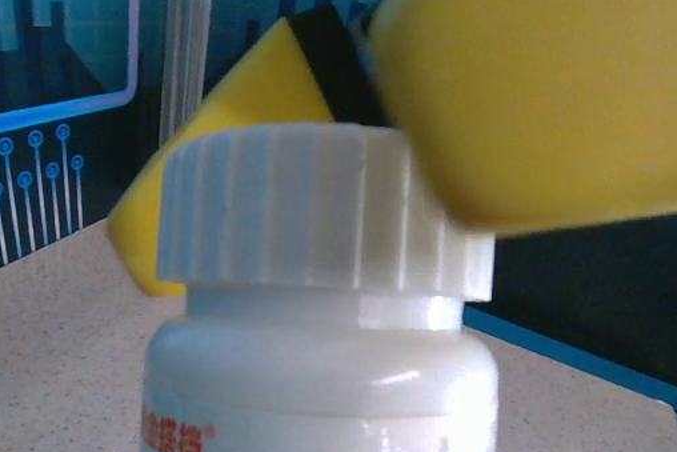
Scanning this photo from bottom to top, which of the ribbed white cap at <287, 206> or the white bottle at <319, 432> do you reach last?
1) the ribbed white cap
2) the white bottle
1
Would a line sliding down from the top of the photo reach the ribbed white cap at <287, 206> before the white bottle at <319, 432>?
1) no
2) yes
2
